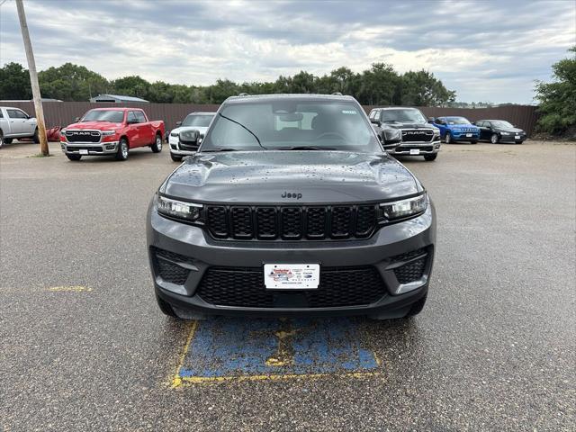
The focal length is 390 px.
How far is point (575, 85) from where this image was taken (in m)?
25.6

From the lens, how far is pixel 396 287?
233 cm

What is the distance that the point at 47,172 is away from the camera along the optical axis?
11.3 m

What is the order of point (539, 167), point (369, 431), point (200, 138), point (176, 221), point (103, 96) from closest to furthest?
point (369, 431) → point (176, 221) → point (200, 138) → point (539, 167) → point (103, 96)

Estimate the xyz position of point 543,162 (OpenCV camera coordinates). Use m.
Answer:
(9.36, -1.96, 14.39)

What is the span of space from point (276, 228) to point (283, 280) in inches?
11.8

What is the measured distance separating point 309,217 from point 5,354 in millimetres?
2228

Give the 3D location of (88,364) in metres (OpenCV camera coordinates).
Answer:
(-1.27, 0.95, 2.50)

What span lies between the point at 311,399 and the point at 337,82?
7452 centimetres

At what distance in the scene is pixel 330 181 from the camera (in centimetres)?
240

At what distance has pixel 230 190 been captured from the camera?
7.68 feet

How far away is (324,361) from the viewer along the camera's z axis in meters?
2.54

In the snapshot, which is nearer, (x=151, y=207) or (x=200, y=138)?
(x=151, y=207)

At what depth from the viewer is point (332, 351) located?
264 cm

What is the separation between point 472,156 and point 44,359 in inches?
665

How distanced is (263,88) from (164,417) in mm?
82536

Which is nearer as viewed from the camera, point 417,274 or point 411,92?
point 417,274

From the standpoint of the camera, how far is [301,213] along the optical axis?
2.24 metres

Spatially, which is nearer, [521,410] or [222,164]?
[521,410]

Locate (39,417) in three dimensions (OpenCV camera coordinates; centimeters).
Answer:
(-130, 105, 206)

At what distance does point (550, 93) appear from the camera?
27.4 m

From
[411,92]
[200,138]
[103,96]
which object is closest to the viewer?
[200,138]

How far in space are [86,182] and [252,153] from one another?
7.90 m
